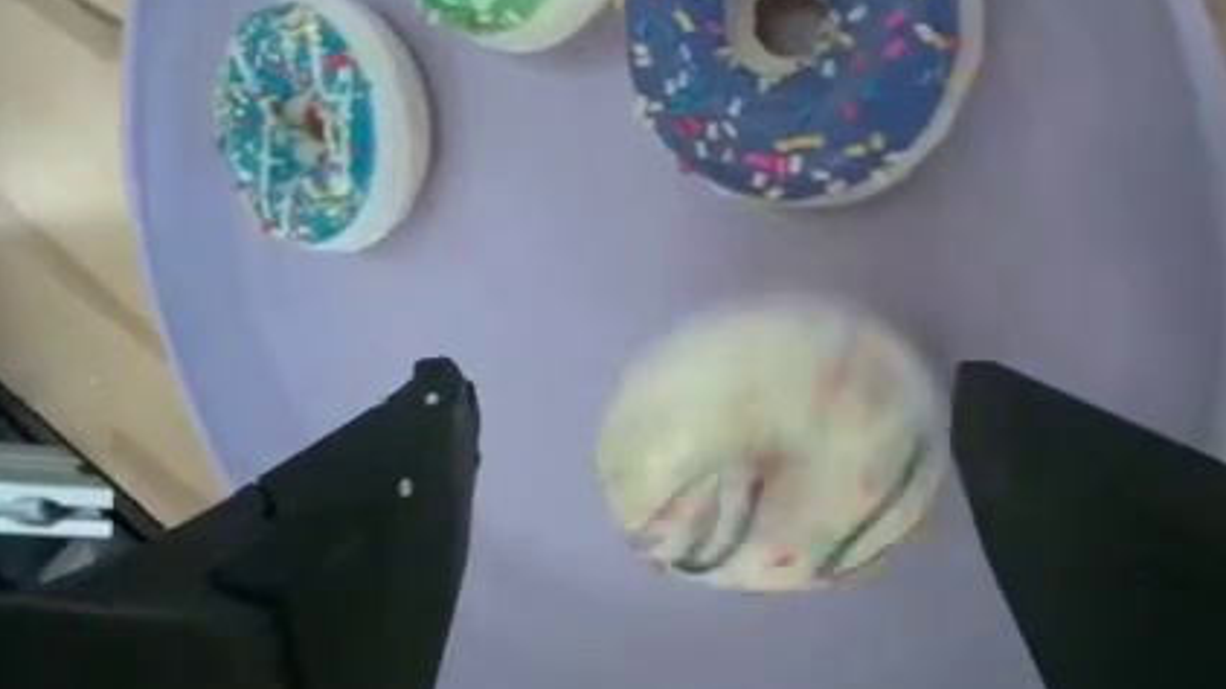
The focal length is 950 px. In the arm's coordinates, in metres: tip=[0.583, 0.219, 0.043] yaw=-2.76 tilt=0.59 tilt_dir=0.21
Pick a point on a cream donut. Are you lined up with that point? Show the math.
Cream donut: at (771, 443)
Spot straight below the gripper: (803, 333)
Gap right in the image: about -0.002 m
Gap up in the image: about -0.015 m
Image right, in the arm's axes = (cos(yaw), sin(yaw)) = (cos(-2.76), sin(-2.76)) = (-0.928, -0.372)
Image up, in the arm's axes = (-sin(yaw), cos(yaw)) = (0.372, -0.928)
Move = gap right * image right + gap up * image up = -0.002 * (-0.928, -0.372) + (-0.015) * (0.372, -0.928) = (-0.004, 0.015) m
New position = tip + move = (0.583, 0.219) + (-0.004, 0.015) = (0.579, 0.234) m
Distance to move = sqrt((-0.004)^2 + 0.015^2) = 0.016 m
Lined up (within 0.02 m)? 0.016 < 0.02, so yes
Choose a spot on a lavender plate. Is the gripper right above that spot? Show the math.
Lavender plate: at (1061, 289)
Spot straight below the gripper: (803, 333)
Gap right in the image: about 0.031 m
Gap up in the image: about 0.009 m
Image right, in the arm's axes = (cos(yaw), sin(yaw)) = (cos(-2.76), sin(-2.76)) = (-0.928, -0.372)
Image up, in the arm's axes = (-sin(yaw), cos(yaw)) = (0.372, -0.928)
Move = gap right * image right + gap up * image up = 0.031 * (-0.928, -0.372) + 0.009 * (0.372, -0.928) = (-0.025, -0.020) m
New position = tip + move = (0.583, 0.219) + (-0.025, -0.020) = (0.558, 0.199) m
Distance to move = sqrt((-0.025)^2 + (-0.020)^2) = 0.032 m
Lined up (within 0.02 m)? 0.032 >= 0.02, so no
